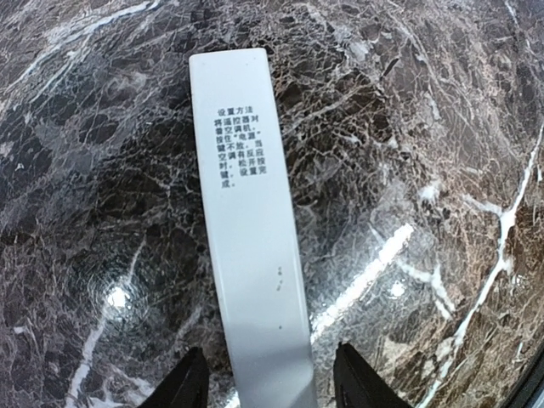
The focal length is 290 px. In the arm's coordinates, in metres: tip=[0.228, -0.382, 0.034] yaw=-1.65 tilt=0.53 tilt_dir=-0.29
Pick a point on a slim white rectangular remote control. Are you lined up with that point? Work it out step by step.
Slim white rectangular remote control: at (246, 195)
Spot straight below the gripper: (271, 359)
Offset right in the picture ≈ -0.008 m
Offset up in the picture ≈ 0.058 m
Picture right, in the arm's axes = (cos(yaw), sin(yaw)) = (cos(-1.65), sin(-1.65)) = (-0.079, -0.997)
Picture up, in the arm's axes = (-sin(yaw), cos(yaw)) = (0.997, -0.079)
Move = offset right × picture right + offset up × picture up = -0.008 × (-0.079, -0.997) + 0.058 × (0.997, -0.079) = (0.058, 0.003) m
New position = tip + move = (0.228, -0.382) + (0.058, 0.003) = (0.286, -0.379) m
Length of the move = √(0.058² + 0.003²) = 0.058 m
Lined up (within 0.02 m)? 0.058 ≥ 0.02, so no
